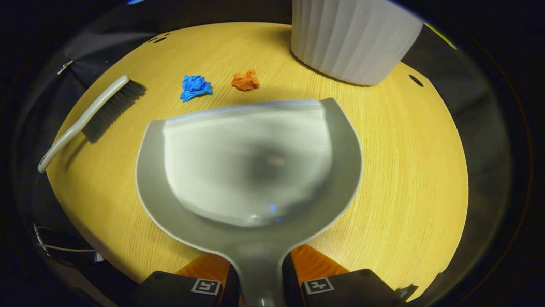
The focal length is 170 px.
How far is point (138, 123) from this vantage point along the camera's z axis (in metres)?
0.17

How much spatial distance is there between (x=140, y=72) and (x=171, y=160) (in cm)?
28.1

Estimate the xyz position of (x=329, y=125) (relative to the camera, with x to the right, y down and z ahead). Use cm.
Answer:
(6.3, -3.6, 17.4)

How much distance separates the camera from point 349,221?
0.13m

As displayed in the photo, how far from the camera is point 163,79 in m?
0.21

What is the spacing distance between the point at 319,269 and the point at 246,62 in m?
0.30

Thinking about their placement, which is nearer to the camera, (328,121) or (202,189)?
(202,189)

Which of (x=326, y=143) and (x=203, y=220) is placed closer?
(x=203, y=220)

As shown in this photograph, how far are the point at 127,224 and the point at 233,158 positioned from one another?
15.0cm

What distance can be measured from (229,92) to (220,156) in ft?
0.32

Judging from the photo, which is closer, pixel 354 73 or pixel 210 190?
pixel 210 190

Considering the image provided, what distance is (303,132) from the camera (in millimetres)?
171

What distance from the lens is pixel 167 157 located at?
152 mm

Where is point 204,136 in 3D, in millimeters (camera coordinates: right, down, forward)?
(-70, -21, 163)

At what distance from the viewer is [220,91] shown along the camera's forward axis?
19.4 centimetres

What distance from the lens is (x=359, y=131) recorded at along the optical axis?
0.18m

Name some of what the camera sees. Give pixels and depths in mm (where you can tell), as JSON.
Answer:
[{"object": "white ribbed bin", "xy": [350, 34]}, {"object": "orange scrap", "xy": [245, 80], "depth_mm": 194}, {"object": "wooden table", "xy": [404, 153]}, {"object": "grey dustpan", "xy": [249, 169], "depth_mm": 156}, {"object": "blue paper scrap", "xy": [195, 87], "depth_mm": 185}, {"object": "small broom", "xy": [88, 114]}]

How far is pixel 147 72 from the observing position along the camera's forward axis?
223mm
